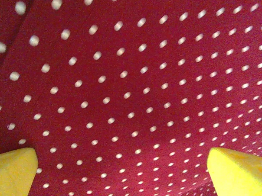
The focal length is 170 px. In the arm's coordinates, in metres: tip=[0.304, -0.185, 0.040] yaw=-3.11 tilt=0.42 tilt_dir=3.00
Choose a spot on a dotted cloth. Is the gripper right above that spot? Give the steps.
Dotted cloth: at (127, 88)
Going straight down, the gripper lands at: (113, 141)
Offset right in the image: about 0.009 m
Offset up in the image: about 0.035 m
Image right, in the arm's axes = (cos(yaw), sin(yaw)) = (cos(-3.11), sin(-3.11)) = (-1.000, -0.032)
Image up, in the arm's axes = (-sin(yaw), cos(yaw)) = (0.032, -1.000)
Move = offset right * image right + offset up * image up = 0.009 * (-1.000, -0.032) + 0.035 * (0.032, -1.000) = (-0.008, -0.035) m
Target = tip + move = (0.304, -0.185) + (-0.008, -0.035) = (0.296, -0.220) m
Distance to move = sqrt((-0.008)^2 + (-0.035)^2) = 0.036 m
Lined up (within 0.02 m)? 0.036 >= 0.02, so no
